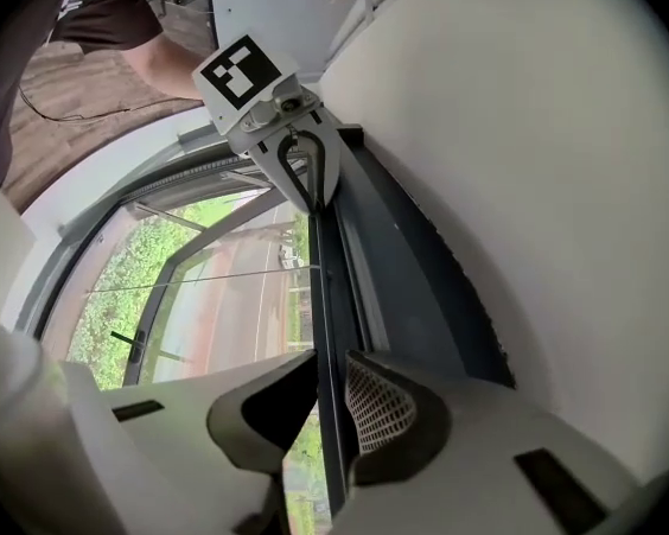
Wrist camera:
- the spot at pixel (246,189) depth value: 17.8 in.
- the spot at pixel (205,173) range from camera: 14.9 in.
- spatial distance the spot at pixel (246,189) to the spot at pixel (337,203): 16.2 in.
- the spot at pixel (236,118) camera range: 4.8 in.
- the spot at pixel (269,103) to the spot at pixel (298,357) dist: 7.9 in.
